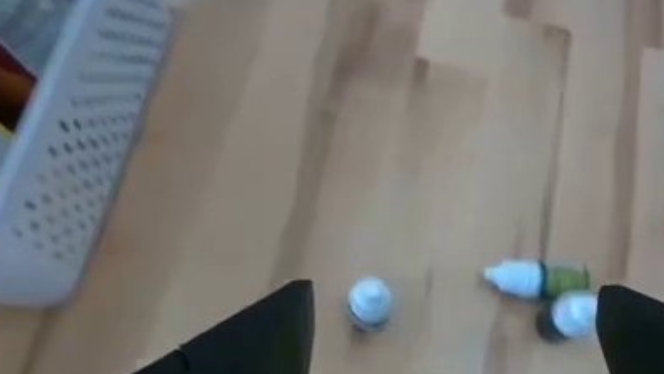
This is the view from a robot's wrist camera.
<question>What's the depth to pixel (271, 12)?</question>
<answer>322 mm.</answer>
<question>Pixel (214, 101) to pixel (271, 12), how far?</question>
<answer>64 mm.</answer>
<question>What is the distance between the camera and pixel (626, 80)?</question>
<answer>295 mm.</answer>
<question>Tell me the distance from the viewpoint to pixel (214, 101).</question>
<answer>301 mm.</answer>
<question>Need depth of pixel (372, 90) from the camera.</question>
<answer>300 mm.</answer>
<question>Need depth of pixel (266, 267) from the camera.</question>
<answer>265 mm.</answer>
